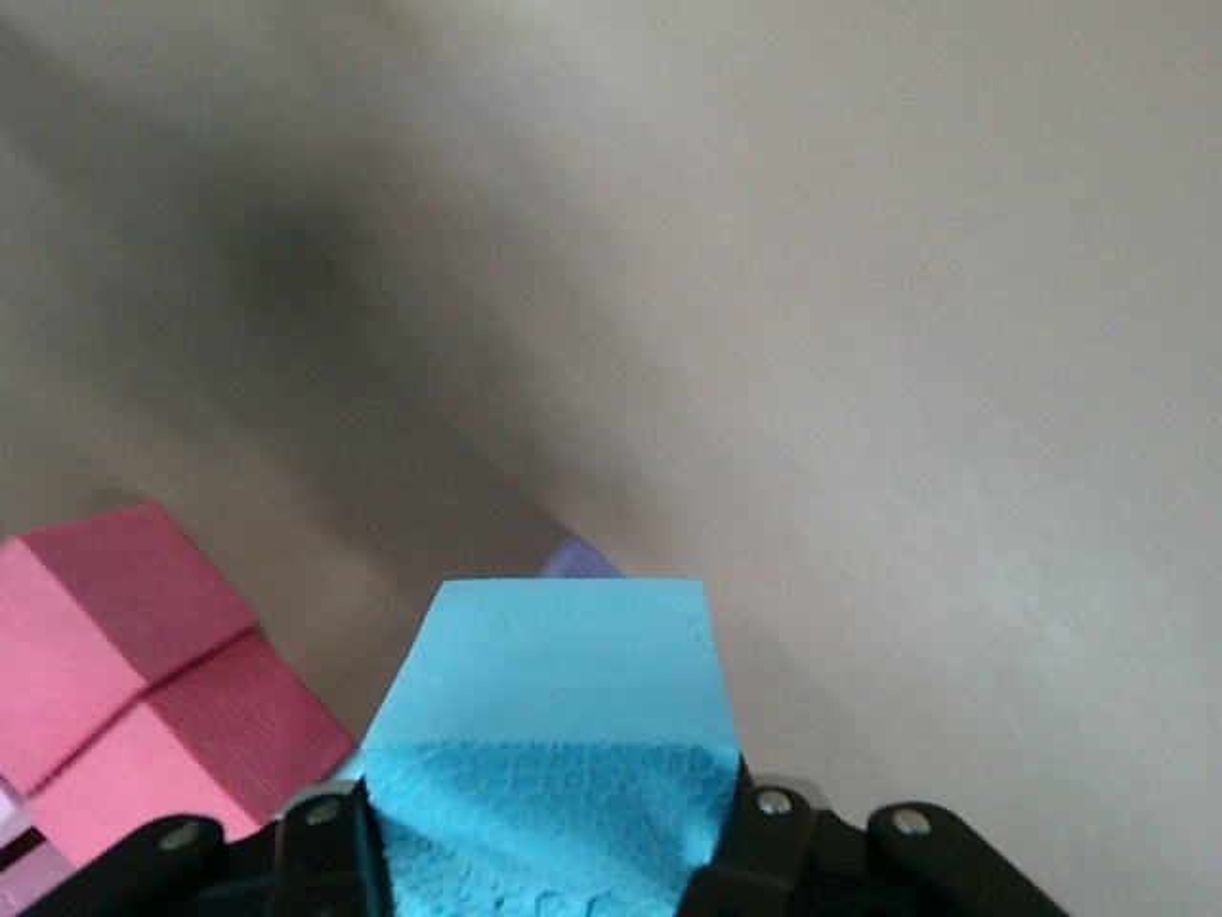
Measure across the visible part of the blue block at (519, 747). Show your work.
Real size ~ 5.7 cm
Opposite edges: (363, 747), (737, 747)
Apparent size = 737 - 363 = 374 px
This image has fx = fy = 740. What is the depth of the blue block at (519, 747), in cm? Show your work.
Distance = focal length * real size / apparent size = 740 * 5.7 / 374 = 11.3 cm
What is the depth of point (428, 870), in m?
0.11
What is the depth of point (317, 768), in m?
0.26
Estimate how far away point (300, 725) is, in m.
0.27
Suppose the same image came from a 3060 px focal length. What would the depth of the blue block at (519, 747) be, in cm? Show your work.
Distance = focal length * real size / apparent size = 3060 * 5.7 / 374 = 46.6 cm
